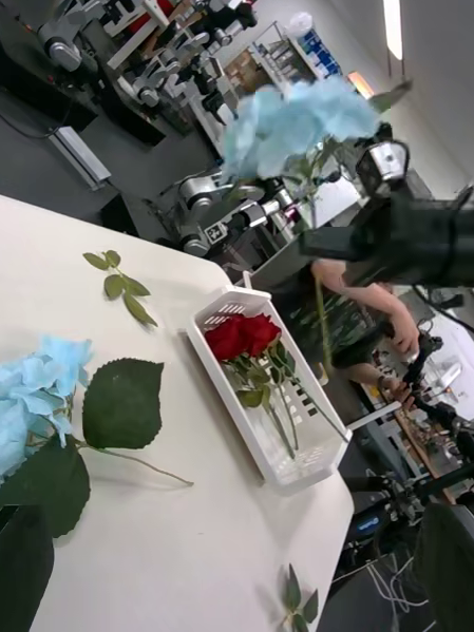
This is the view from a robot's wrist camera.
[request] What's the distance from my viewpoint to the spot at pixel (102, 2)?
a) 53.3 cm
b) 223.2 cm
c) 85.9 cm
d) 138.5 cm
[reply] b
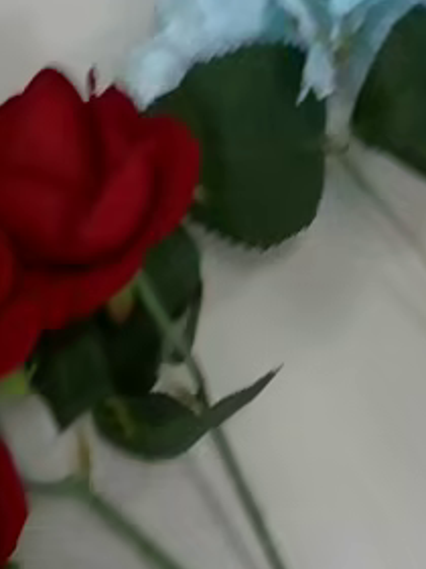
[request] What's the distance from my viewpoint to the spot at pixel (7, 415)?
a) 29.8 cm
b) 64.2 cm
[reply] a
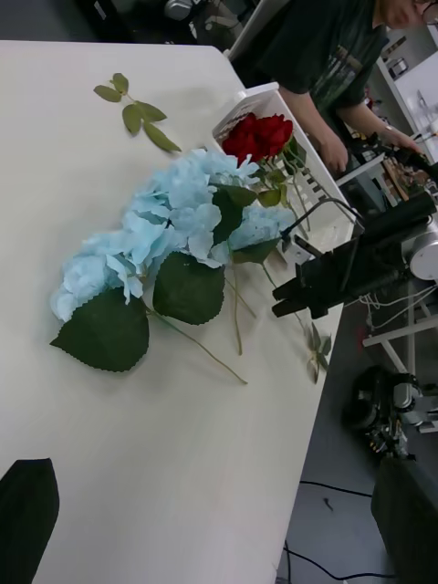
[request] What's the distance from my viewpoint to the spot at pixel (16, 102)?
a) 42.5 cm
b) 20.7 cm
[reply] a
